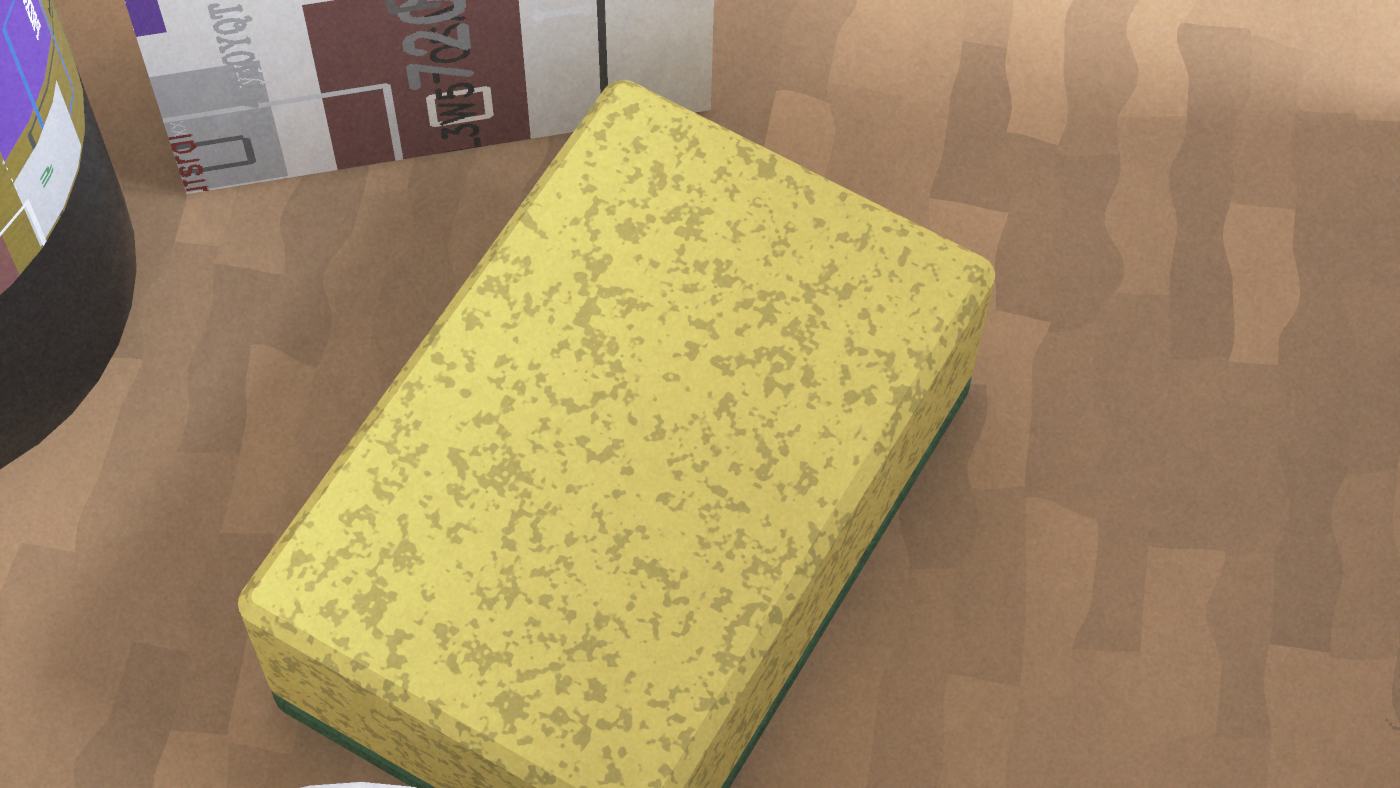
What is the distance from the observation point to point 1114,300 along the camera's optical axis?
39.7 centimetres

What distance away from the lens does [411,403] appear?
0.35m

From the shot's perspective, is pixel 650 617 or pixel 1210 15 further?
pixel 1210 15

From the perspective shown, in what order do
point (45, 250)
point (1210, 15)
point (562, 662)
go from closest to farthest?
1. point (562, 662)
2. point (45, 250)
3. point (1210, 15)

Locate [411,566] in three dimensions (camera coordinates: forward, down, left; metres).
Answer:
(0.335, 0.022, 0.038)

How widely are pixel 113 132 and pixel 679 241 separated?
4.18 inches

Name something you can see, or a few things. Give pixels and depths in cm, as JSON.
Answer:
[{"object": "sponge", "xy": [622, 469], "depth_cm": 34.2}]

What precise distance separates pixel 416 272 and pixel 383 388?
0.81 inches

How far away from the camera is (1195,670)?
1.214ft

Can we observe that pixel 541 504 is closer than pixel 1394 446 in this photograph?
Yes

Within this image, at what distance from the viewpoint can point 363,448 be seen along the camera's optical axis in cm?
34.3

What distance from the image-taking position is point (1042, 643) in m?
0.37

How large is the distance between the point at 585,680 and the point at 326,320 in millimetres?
92

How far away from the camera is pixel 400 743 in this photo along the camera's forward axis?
0.34 metres

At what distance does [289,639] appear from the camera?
0.33 meters

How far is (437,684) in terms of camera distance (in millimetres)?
328

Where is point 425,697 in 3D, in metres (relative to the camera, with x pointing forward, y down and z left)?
(0.327, 0.039, 0.035)

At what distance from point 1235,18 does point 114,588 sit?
0.20 m
